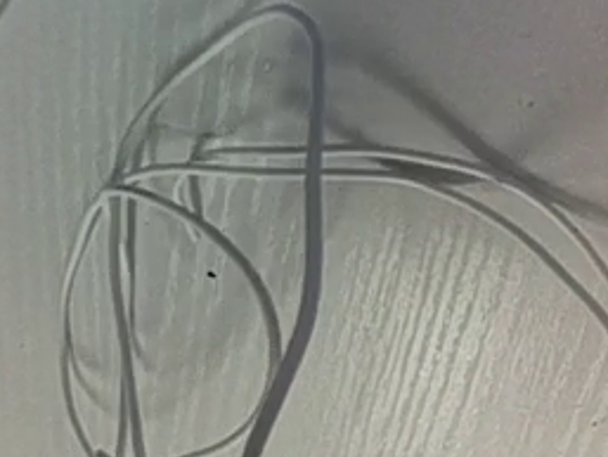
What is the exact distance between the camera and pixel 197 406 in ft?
0.559

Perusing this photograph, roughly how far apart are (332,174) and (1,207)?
0.074m

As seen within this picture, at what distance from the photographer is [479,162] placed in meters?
0.134

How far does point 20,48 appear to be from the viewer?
0.492 ft

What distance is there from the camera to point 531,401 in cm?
14.8

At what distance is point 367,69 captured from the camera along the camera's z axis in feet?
0.436

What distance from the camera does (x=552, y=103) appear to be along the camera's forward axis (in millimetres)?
127

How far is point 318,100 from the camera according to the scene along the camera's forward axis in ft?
0.451

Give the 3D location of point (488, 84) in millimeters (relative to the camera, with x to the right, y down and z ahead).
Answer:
(30, -23, 128)

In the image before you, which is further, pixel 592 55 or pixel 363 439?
pixel 363 439

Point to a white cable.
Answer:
(311, 254)

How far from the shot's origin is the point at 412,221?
0.141 m

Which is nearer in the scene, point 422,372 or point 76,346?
point 422,372

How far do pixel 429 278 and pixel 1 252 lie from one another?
3.62 inches

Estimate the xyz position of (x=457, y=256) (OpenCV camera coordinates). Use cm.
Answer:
(2.7, 0.5, 14.1)

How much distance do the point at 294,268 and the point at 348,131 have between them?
29 mm

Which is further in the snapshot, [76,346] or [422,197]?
[76,346]
